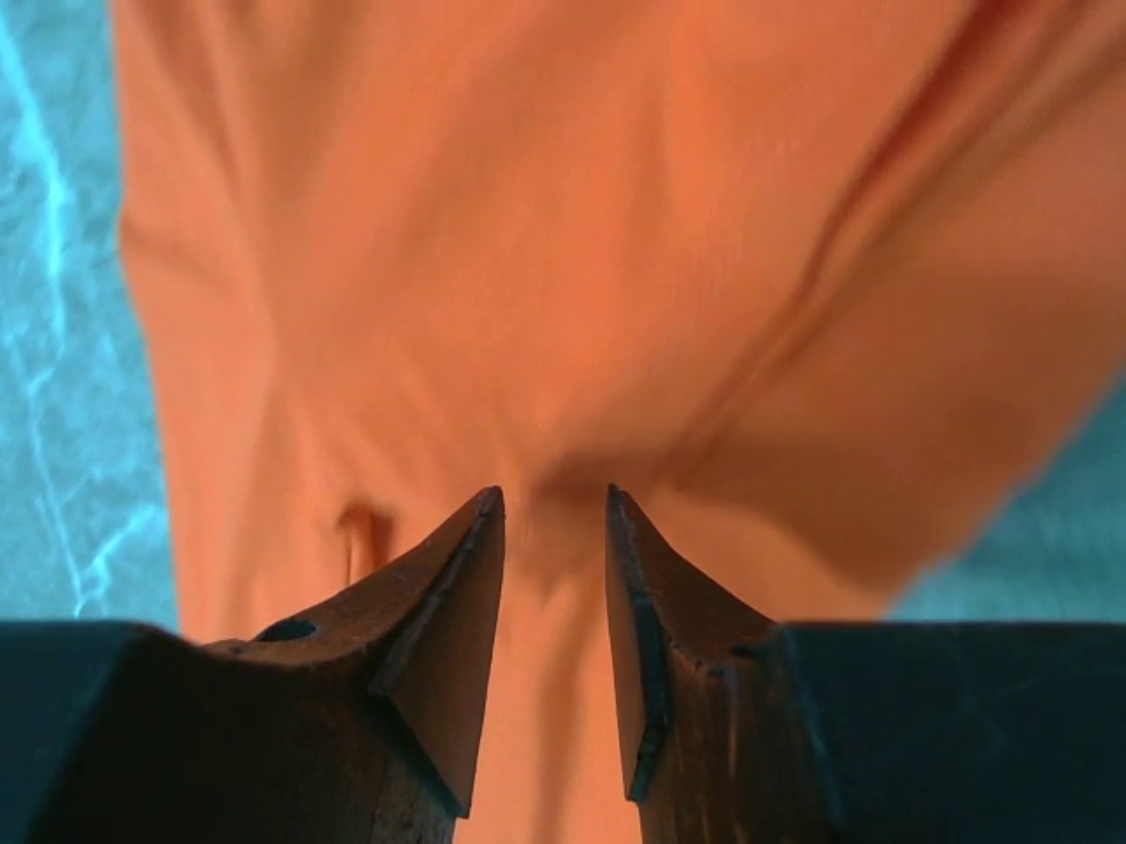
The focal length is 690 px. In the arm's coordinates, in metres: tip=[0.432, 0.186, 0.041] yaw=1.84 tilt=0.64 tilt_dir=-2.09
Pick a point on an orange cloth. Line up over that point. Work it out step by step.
Orange cloth: at (771, 264)
Where the gripper would land: (584, 473)
Offset right in the image ≈ 0.036 m
Offset up in the image ≈ 0.052 m
Image right, in the arm's axes = (cos(yaw), sin(yaw)) = (cos(1.84), sin(1.84)) = (-0.266, 0.964)
Image up, in the arm's axes = (-sin(yaw), cos(yaw)) = (-0.964, -0.266)
Move = offset right × image right + offset up × image up = 0.036 × (-0.266, 0.964) + 0.052 × (-0.964, -0.266) = (-0.060, 0.021) m
New position = tip + move = (0.432, 0.186) + (-0.060, 0.021) = (0.372, 0.207) m
Distance to move = √((-0.060)² + 0.021²) = 0.064 m
Already lined up (within 0.02 m)? 0.064 ≥ 0.02, so no
